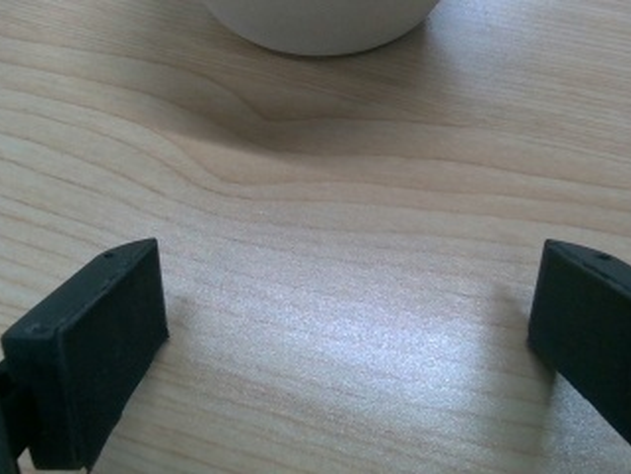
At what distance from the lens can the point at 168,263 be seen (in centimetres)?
10.7

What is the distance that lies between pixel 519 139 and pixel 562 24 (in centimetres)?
5.8

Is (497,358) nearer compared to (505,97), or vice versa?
(497,358)

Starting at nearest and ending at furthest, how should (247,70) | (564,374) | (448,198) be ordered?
(564,374)
(448,198)
(247,70)

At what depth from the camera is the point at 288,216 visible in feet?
0.373

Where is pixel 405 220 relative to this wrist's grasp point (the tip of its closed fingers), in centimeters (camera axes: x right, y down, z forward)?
(1.7, -1.1, 0.1)

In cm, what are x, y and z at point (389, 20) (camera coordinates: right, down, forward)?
(2.2, -6.3, 12.5)

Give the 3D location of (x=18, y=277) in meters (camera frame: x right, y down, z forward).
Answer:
(-0.074, 0.010, 0.104)

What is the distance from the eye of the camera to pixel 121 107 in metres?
0.131

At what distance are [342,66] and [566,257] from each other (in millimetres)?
93

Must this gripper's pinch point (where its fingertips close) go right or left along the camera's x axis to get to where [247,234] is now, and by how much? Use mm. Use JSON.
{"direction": "left", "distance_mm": 25}

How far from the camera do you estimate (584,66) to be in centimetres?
14.1

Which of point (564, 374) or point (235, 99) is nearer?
point (564, 374)

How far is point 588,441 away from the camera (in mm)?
90

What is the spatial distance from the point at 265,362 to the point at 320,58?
3.89 inches

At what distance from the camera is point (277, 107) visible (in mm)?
131

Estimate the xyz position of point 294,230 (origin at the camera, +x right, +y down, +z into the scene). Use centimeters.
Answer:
(-0.5, -0.2, 11.2)

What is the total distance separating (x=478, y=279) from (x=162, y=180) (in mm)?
88

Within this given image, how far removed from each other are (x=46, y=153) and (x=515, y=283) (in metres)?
0.133

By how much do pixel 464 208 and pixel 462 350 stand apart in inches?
1.51

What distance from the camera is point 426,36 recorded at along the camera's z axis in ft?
0.482

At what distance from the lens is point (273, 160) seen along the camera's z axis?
12.2cm

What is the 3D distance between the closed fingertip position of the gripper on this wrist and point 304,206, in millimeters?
18

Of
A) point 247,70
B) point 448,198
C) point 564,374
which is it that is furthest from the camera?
point 247,70

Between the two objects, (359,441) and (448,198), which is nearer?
(359,441)

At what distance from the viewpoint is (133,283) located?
0.229 feet

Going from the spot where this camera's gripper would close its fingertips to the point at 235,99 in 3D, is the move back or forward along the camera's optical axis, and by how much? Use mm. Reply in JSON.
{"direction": "forward", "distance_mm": 20}
